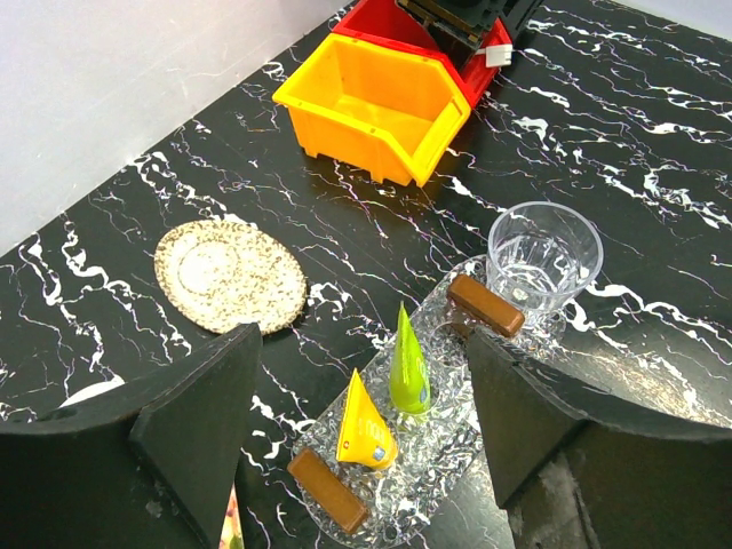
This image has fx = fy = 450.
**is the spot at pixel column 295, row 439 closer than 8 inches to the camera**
No.

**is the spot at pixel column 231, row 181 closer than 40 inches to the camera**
Yes.

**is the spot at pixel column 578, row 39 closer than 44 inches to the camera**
Yes.

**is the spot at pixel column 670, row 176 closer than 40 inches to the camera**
Yes.

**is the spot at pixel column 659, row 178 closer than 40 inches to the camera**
Yes.

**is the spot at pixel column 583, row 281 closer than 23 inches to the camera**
Yes.

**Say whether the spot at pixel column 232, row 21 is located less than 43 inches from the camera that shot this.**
Yes.

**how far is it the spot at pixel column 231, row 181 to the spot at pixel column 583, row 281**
Best guess: 15.5 inches.

